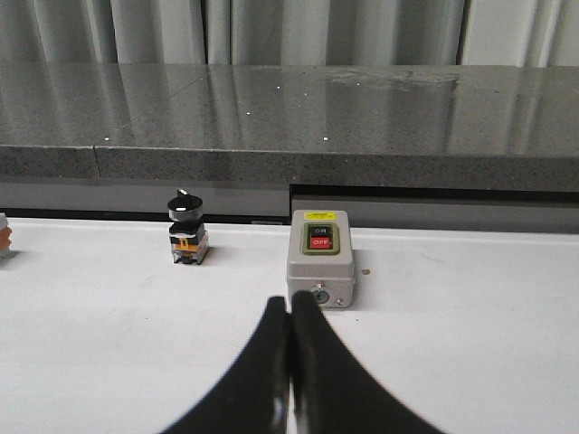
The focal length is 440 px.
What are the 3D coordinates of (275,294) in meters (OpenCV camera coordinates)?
(-0.010, 0.083, 0.419)

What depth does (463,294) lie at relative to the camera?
41.5 cm

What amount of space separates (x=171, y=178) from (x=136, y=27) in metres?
0.689

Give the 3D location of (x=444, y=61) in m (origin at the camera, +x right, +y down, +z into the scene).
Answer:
(0.359, -0.329, 1.020)

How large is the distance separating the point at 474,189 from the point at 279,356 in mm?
467

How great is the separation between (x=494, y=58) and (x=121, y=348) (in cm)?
98.3

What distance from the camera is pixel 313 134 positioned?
21.77 inches

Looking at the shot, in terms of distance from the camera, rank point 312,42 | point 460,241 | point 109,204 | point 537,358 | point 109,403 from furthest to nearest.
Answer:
point 312,42
point 109,204
point 460,241
point 537,358
point 109,403

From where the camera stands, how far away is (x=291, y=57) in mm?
1069

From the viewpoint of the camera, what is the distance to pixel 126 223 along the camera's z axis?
54.4 cm

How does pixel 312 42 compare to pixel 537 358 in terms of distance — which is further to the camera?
pixel 312 42

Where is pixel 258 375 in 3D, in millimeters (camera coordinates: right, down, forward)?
(-5, 29, 76)

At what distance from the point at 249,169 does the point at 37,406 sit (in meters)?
0.293

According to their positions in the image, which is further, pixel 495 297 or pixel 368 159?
pixel 368 159

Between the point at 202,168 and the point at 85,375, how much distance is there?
0.246 metres

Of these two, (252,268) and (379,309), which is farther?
(252,268)

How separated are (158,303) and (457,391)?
25.7 centimetres

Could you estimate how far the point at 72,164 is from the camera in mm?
514

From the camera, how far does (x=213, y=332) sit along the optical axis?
373 mm

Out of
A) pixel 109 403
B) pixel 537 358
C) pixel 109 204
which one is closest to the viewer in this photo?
pixel 109 403

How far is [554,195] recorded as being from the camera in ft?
1.629

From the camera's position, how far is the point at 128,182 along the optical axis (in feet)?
1.736

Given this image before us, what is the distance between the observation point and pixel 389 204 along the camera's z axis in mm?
519
